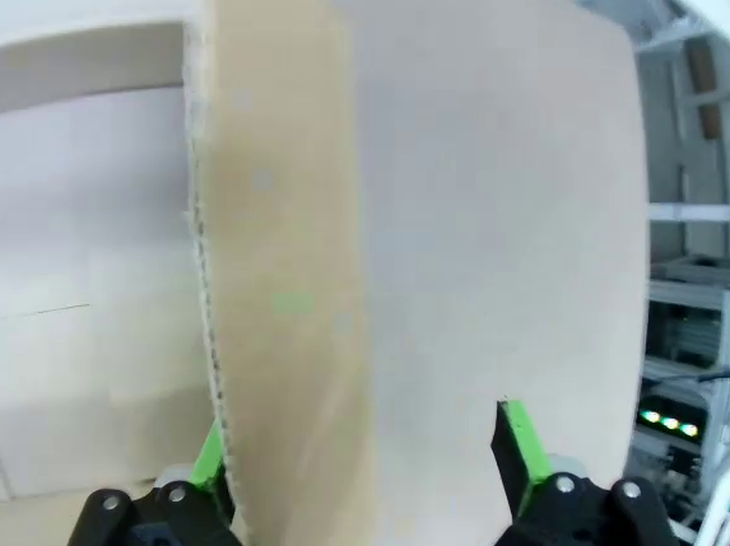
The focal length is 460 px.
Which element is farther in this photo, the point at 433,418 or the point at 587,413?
the point at 587,413

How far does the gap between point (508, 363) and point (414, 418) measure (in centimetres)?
9.9

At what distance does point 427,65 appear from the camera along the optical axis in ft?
1.050

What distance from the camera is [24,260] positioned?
0.723ft

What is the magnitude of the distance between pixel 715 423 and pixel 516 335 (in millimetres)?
1176

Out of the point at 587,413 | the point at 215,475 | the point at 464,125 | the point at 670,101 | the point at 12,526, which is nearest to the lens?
the point at 215,475

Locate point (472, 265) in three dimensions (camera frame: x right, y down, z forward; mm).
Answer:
(83, -6, 351)

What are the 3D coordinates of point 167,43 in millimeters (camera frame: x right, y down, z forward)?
(-91, -107, 182)

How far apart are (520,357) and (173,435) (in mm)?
285

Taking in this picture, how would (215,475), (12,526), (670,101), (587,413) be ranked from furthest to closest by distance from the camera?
(670,101)
(587,413)
(12,526)
(215,475)

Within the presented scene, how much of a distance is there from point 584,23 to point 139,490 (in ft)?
1.865

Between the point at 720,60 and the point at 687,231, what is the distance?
1.055m

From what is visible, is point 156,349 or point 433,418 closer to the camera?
point 156,349

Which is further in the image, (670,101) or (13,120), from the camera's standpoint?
(670,101)

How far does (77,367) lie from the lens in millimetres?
239

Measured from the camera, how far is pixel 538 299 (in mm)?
385

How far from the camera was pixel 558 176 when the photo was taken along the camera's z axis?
0.385 meters

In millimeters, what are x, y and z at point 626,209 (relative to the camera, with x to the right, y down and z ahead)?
(278, -69, 434)

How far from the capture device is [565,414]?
41.9 cm

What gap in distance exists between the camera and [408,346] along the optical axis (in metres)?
0.333

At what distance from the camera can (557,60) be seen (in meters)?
0.378

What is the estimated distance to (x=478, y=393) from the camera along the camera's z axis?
14.43 inches

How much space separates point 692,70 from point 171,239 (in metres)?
2.541
